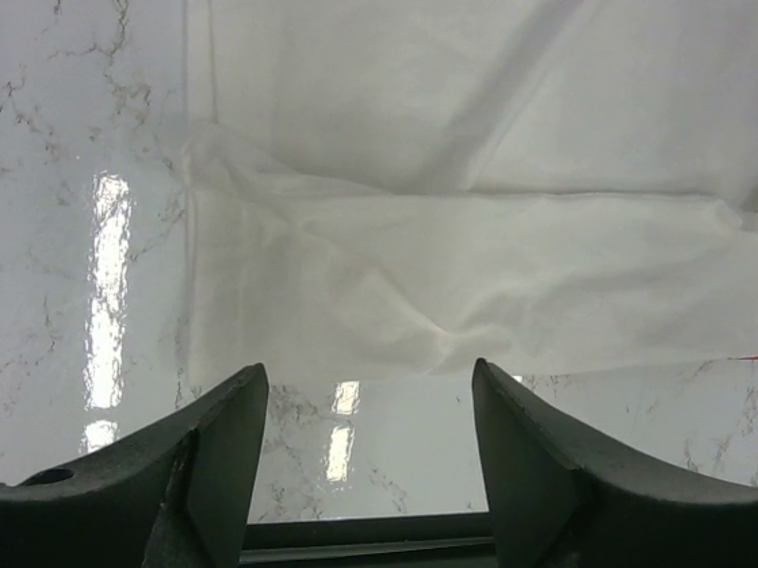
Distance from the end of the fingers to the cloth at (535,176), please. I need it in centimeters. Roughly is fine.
The separation between the fingertips and the cloth at (535,176) measures 22 cm.

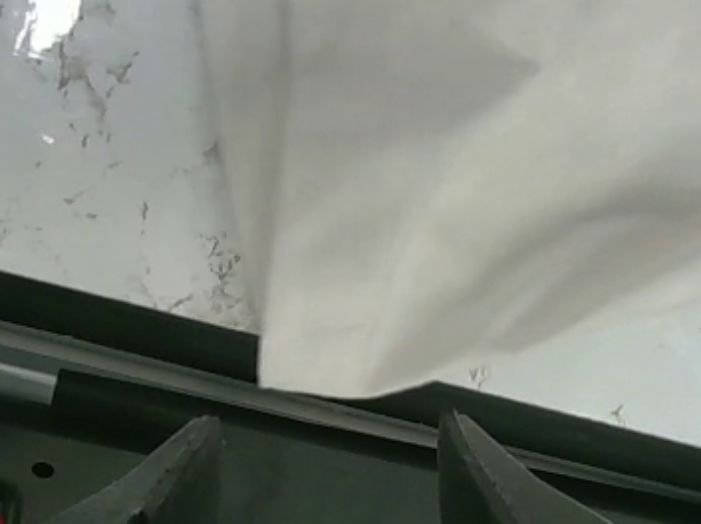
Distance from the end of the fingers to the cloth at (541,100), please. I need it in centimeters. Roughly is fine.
The separation between the fingertips and the cloth at (541,100) measures 10 cm.

